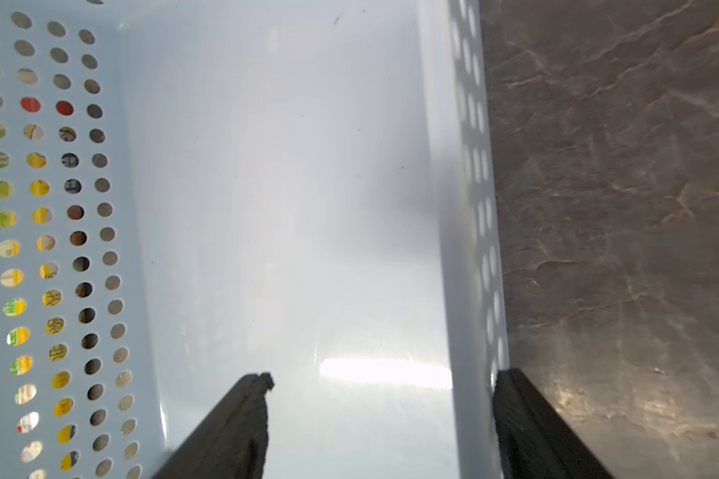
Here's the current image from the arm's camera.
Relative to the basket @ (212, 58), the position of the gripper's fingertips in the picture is lower.
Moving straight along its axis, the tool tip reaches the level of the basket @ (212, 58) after 14.8cm.
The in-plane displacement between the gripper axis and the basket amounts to 9.3cm left and 6.4cm up.
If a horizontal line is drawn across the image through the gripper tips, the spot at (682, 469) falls below it.
